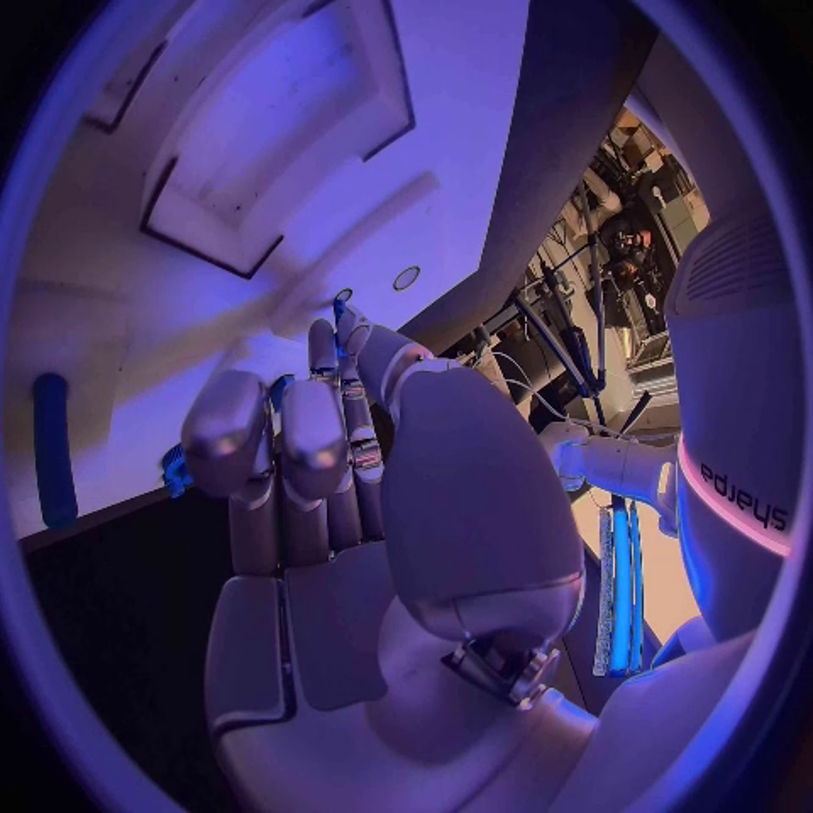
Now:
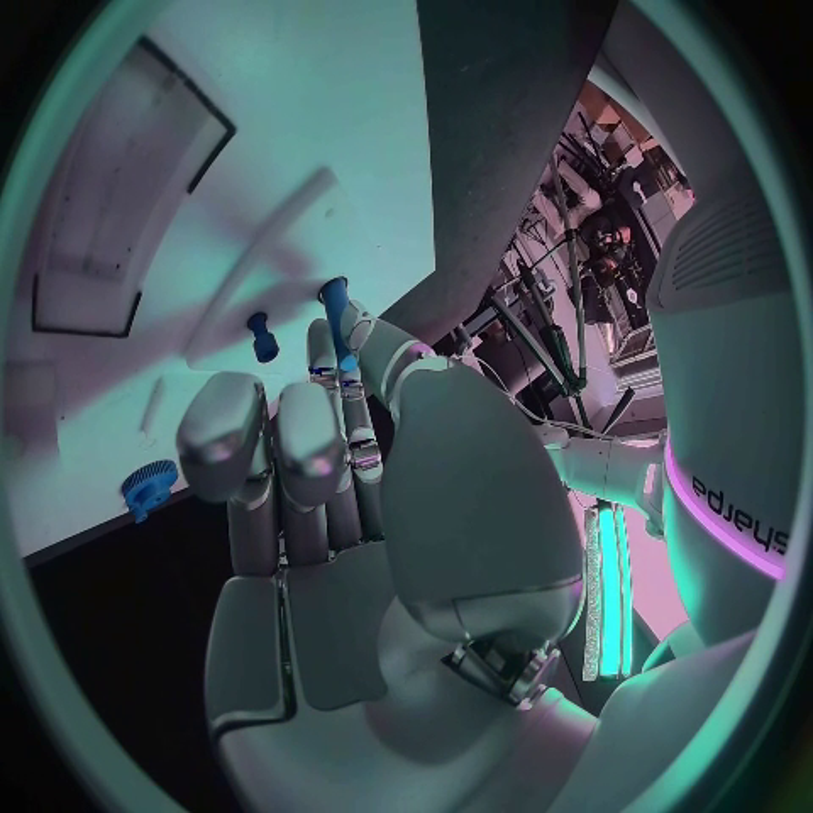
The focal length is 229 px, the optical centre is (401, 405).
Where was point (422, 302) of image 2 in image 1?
[460, 298]
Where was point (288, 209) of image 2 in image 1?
[393, 202]
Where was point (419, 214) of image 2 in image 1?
[479, 220]
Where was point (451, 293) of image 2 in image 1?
[484, 292]
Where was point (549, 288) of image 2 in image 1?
[569, 290]
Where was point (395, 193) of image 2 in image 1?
[467, 201]
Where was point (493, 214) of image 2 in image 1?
[531, 221]
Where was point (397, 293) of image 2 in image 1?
[445, 288]
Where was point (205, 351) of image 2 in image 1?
[288, 322]
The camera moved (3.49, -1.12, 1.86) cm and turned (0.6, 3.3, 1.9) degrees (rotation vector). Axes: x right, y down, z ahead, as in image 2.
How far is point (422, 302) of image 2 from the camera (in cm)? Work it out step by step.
In image 1: (460, 298)
Lens distortion: too large to triangulate
Estimated depth ≈ 29.5 cm
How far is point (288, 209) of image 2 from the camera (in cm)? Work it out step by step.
In image 1: (393, 202)
Lens distortion: too large to triangulate
Estimated depth ≈ 7.5 cm
